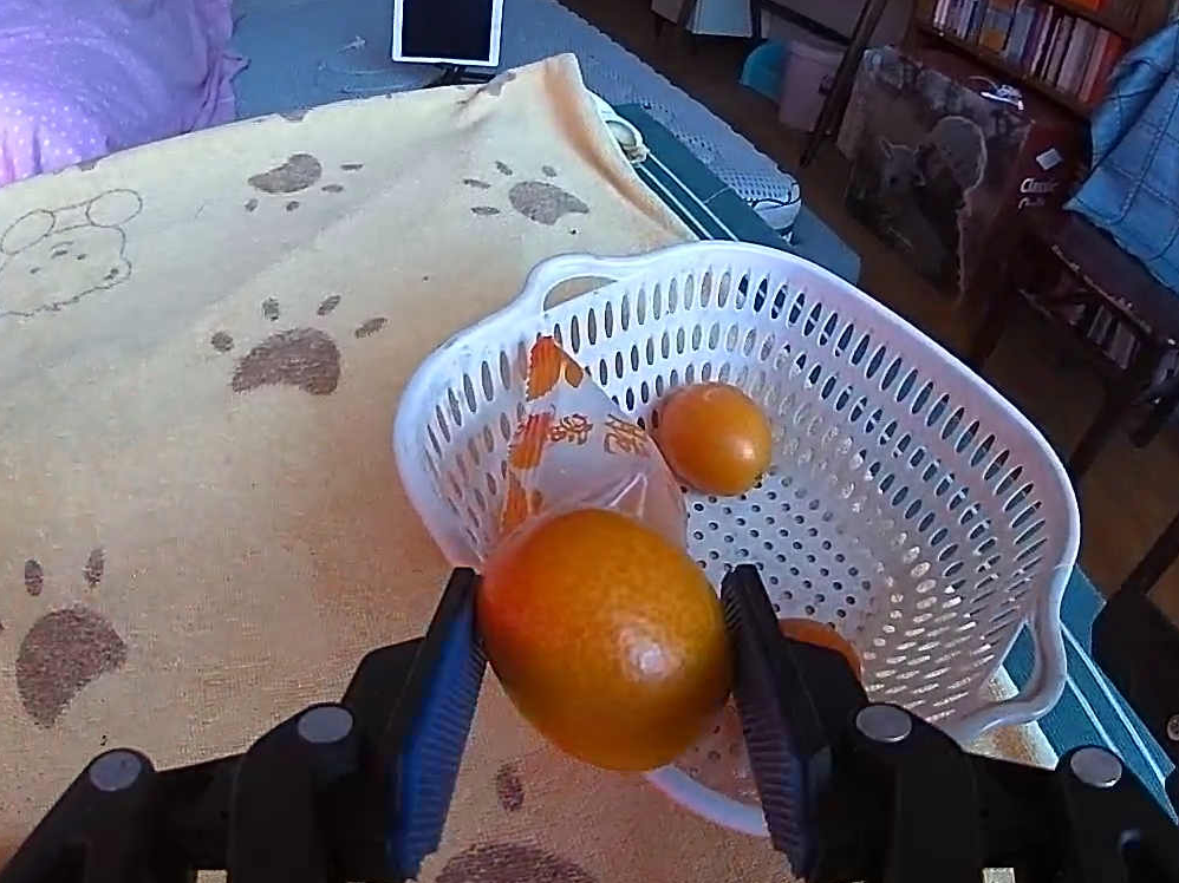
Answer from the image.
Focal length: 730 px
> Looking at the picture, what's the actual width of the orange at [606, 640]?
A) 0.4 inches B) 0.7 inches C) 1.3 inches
C) 1.3 inches
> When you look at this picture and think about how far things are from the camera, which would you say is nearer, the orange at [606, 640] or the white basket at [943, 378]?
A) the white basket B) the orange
B) the orange
